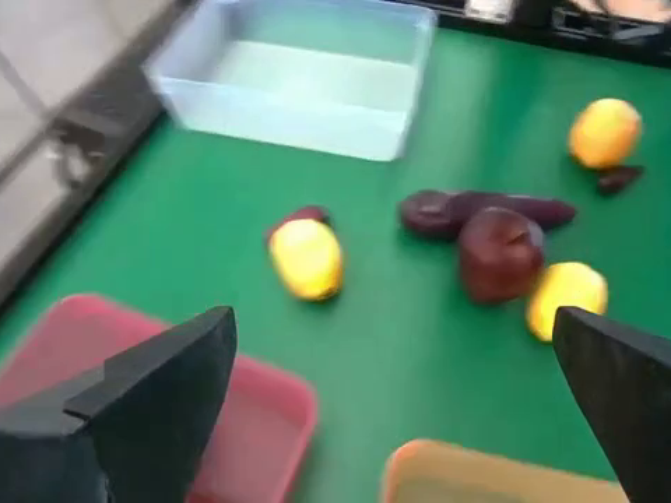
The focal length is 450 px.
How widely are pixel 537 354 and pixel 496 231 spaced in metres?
0.10

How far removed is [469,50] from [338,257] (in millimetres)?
369

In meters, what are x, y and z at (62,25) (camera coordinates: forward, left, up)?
(2.344, 1.383, 1.144)

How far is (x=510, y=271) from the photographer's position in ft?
1.04

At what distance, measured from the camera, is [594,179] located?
1.439 feet

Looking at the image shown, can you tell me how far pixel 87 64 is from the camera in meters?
2.16

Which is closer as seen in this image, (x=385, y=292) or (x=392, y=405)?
(x=392, y=405)

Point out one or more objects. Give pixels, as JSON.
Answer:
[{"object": "eggplant", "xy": [470, 204]}]

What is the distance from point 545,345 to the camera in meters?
0.34

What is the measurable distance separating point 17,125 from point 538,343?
87.64 inches

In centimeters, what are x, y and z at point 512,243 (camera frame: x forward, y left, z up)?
(31.8, -12.7, 0.5)

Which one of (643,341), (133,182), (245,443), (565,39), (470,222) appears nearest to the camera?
(643,341)

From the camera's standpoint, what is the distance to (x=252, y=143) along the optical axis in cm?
47.6

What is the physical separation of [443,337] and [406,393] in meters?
0.05

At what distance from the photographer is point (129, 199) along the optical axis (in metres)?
0.44

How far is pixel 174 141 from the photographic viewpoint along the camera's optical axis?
0.48 m

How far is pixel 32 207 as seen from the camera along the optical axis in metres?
1.63

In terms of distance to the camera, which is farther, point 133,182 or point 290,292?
point 133,182
